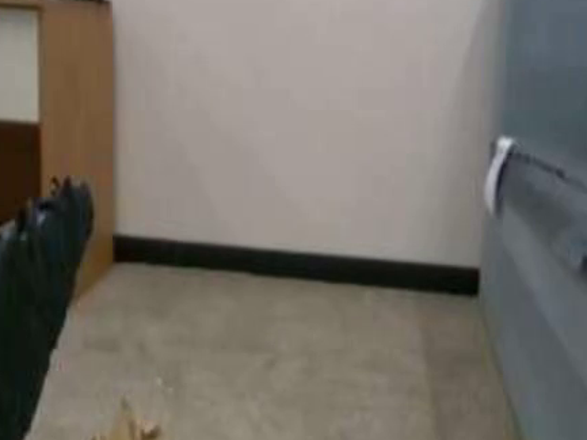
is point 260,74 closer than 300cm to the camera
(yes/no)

Yes.

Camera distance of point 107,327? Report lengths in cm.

121cm.

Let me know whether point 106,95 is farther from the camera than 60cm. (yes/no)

Yes.

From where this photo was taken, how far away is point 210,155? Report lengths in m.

1.49m.

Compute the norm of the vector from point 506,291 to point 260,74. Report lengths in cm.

66cm.

